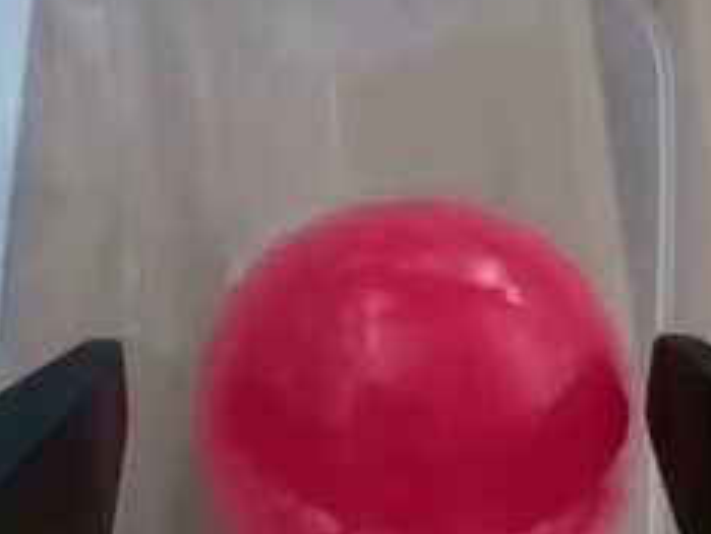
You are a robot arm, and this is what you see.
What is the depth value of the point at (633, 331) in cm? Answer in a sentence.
From where the picture was taken, the point at (633, 331) is about 16.2 centimetres away.
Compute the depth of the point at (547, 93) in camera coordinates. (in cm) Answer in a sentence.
By my estimate, the point at (547, 93) is 16.6 centimetres from the camera.
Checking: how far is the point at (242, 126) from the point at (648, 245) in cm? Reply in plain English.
Straight-line distance, the point at (242, 126) to the point at (648, 245): 6.9 centimetres.
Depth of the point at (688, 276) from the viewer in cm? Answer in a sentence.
By my estimate, the point at (688, 276) is 16.4 centimetres from the camera.
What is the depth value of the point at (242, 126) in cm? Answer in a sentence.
The camera sees the point at (242, 126) at a depth of 16.1 centimetres.
